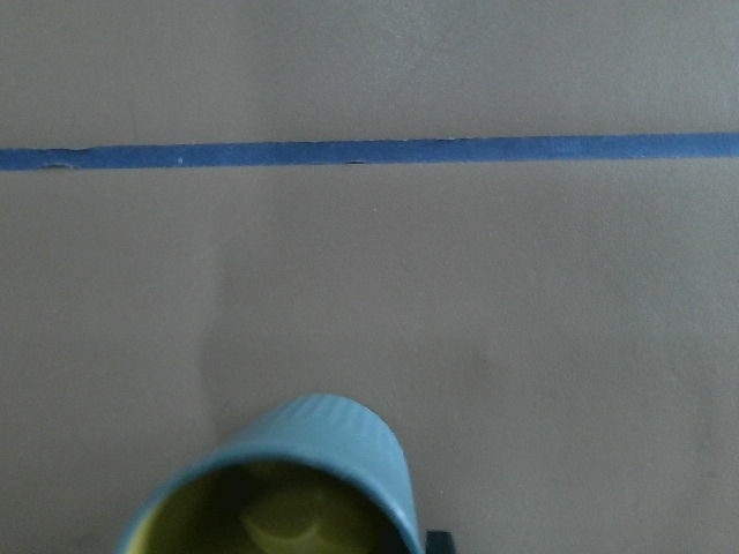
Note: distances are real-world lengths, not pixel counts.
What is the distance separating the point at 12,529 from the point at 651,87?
0.343 m

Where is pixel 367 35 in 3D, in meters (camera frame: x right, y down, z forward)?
(-0.001, -0.104, 0.230)

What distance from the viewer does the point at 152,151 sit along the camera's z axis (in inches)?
9.28

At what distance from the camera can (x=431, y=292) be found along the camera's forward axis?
23.0cm

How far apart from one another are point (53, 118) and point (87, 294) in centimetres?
8.0

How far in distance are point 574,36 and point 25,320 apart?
0.271 metres

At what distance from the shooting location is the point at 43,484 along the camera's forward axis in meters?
0.240

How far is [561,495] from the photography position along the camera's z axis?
0.228m

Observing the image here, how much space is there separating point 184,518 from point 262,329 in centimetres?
7.9

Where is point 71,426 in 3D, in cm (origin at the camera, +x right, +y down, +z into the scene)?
(-13.5, 6.8, 23.9)

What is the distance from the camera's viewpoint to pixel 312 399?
0.752 ft

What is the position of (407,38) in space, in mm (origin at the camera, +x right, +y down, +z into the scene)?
(15, -102, 230)

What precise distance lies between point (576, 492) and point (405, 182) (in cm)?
15.1

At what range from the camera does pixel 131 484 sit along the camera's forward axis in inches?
9.36

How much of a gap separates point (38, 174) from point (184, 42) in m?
0.088

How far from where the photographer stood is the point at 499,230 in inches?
8.99

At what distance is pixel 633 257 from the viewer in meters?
0.226

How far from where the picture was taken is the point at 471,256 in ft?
0.752
